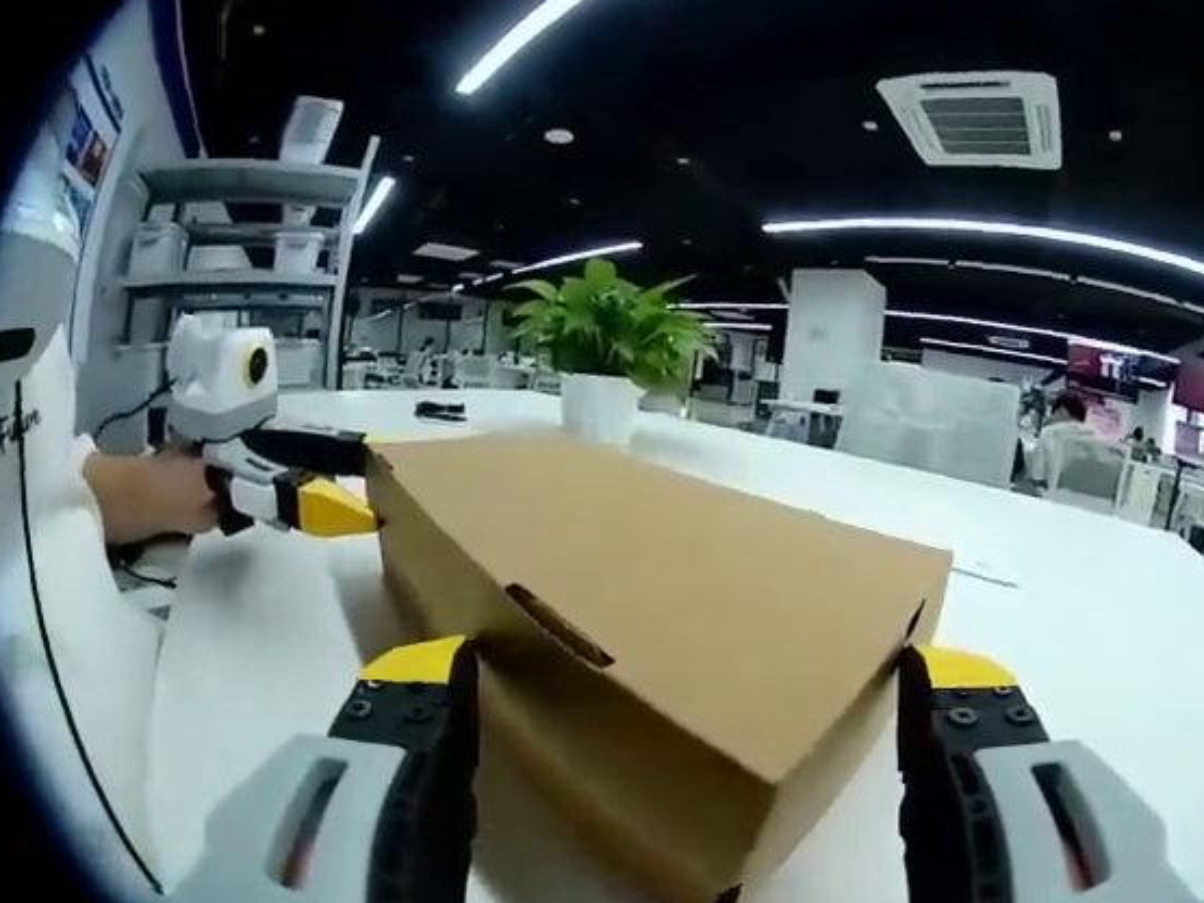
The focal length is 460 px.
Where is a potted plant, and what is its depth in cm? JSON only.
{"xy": [608, 333], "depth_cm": 74.9}
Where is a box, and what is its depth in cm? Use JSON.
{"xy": [690, 641], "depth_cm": 9.4}
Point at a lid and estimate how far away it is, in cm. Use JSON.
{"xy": [745, 611], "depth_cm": 10.8}
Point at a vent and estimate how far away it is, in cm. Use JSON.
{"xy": [994, 116], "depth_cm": 139.0}
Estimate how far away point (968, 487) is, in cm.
78.9
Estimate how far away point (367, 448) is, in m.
0.244
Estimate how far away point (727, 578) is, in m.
0.126
